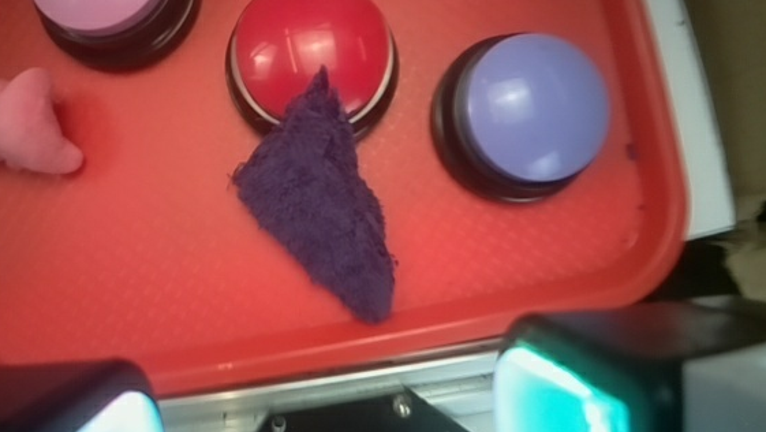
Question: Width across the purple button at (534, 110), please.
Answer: roughly 73 mm

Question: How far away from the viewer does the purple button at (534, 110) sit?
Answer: roughly 208 mm

